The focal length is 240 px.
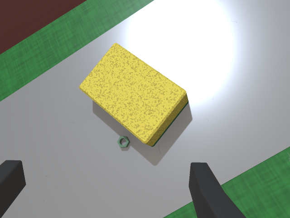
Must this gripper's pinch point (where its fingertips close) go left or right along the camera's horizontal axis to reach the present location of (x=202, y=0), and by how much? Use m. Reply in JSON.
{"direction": "right", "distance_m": 0.095}

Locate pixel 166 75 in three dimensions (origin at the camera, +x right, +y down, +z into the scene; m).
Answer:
(0.027, -0.042, 0.298)

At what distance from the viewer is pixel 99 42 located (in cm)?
33.6

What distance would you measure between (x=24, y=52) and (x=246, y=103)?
32.8cm

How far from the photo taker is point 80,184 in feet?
0.954

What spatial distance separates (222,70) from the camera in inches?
11.11

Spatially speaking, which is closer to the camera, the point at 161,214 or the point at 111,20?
the point at 161,214

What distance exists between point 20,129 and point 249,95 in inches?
12.04

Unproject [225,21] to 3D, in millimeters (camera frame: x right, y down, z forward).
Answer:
(101, -110, 297)

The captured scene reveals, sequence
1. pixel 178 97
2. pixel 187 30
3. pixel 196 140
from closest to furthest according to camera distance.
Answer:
pixel 178 97, pixel 196 140, pixel 187 30

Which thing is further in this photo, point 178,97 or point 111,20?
point 111,20

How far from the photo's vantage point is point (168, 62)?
0.302 meters

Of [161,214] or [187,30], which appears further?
[187,30]

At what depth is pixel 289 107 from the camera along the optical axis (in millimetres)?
254

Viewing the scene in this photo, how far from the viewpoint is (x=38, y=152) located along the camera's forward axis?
0.317 m

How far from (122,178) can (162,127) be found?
0.267 feet

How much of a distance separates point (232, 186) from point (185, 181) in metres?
0.050

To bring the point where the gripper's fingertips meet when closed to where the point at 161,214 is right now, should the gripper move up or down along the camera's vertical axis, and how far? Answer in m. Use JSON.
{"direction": "down", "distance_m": 0.084}

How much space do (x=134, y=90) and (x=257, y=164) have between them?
0.503 ft

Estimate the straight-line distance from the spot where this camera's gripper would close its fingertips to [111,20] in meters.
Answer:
0.277

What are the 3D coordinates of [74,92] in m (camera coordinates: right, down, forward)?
(-0.097, -0.023, 0.326)

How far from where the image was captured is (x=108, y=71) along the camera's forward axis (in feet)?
0.906

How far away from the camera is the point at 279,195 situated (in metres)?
0.237

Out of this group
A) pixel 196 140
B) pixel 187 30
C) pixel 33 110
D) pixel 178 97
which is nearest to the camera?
pixel 178 97

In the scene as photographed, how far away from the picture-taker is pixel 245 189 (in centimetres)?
24.6

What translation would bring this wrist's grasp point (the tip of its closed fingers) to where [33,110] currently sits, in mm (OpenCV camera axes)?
(-139, -30, 218)

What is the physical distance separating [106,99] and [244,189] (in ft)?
0.579
